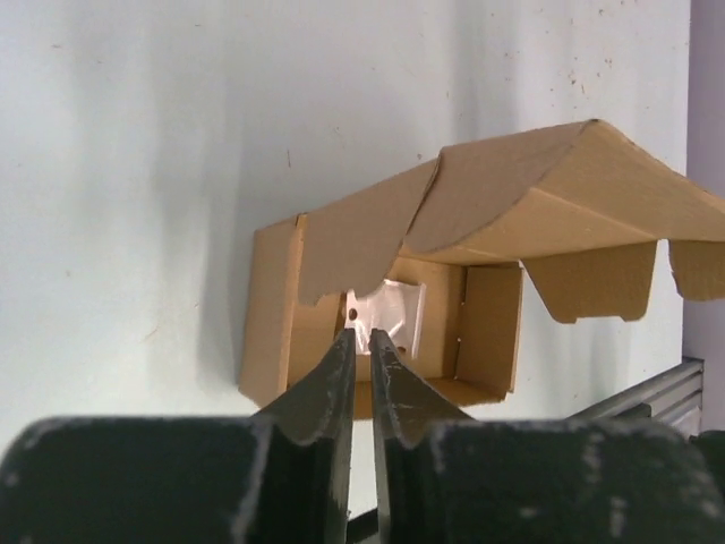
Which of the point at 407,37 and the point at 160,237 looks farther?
the point at 407,37

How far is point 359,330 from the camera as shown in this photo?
0.927ft

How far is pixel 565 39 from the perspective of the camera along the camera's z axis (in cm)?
41.3

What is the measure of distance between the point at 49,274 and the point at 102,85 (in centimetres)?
8.7

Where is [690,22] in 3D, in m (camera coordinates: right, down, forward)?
(0.449, -0.357, 0.598)

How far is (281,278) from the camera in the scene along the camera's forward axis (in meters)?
0.210

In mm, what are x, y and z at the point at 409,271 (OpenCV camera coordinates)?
(31, -6, 306)

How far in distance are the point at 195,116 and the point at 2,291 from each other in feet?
0.376

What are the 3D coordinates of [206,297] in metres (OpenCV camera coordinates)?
(-0.082, 0.009, 0.229)

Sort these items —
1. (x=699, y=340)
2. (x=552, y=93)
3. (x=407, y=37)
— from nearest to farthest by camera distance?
(x=407, y=37)
(x=552, y=93)
(x=699, y=340)

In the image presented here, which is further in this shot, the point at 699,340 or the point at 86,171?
the point at 699,340

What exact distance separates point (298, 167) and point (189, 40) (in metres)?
0.082

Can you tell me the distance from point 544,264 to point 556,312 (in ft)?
0.112

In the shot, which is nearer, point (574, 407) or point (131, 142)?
point (131, 142)

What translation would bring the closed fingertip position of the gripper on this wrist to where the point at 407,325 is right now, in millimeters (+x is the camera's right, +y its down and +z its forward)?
(31, 14, 157)

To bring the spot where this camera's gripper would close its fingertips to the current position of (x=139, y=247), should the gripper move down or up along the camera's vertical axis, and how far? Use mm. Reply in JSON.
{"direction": "up", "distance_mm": 33}

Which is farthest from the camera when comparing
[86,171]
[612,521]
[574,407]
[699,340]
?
[699,340]

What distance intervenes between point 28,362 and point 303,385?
6.15 inches

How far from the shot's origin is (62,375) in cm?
19.3

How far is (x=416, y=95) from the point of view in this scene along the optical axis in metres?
0.305

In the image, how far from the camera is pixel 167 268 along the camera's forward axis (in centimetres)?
21.6

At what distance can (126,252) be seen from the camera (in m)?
0.205

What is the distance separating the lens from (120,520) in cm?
3.0

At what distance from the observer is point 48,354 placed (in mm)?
189

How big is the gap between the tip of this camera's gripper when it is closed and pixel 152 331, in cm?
12.1

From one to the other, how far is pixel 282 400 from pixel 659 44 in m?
0.673

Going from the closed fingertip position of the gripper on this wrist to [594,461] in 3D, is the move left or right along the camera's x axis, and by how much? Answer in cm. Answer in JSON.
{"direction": "right", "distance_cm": 1.9}
